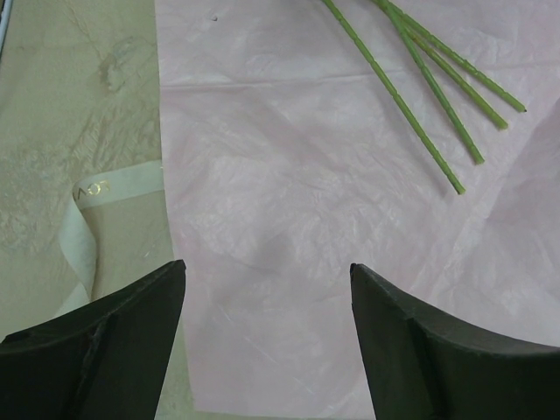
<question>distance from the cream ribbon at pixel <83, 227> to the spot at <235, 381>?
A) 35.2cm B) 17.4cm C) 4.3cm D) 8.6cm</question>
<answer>B</answer>
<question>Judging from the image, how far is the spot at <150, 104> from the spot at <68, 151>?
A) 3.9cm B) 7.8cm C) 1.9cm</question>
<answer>B</answer>
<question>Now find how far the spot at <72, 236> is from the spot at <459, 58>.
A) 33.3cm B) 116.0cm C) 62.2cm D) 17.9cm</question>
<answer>A</answer>
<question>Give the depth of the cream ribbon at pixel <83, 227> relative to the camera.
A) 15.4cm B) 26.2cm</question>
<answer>B</answer>
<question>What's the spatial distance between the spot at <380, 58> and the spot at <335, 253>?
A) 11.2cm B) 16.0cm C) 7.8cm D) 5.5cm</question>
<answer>B</answer>
